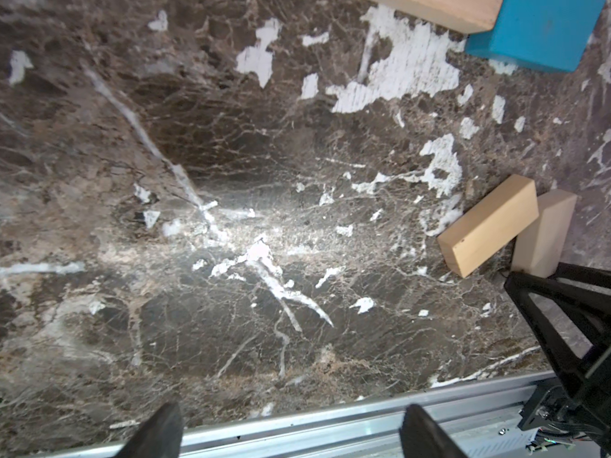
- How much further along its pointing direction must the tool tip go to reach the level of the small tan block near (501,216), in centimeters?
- roughly 10.9 cm
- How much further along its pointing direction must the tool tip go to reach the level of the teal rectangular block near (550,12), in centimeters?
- roughly 10.1 cm
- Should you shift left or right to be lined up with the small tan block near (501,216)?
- right
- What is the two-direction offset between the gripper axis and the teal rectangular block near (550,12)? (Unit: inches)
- 4.5 in right / 4.5 in up
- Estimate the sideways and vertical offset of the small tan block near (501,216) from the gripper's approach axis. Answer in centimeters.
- 12.7 cm right / 2.2 cm up
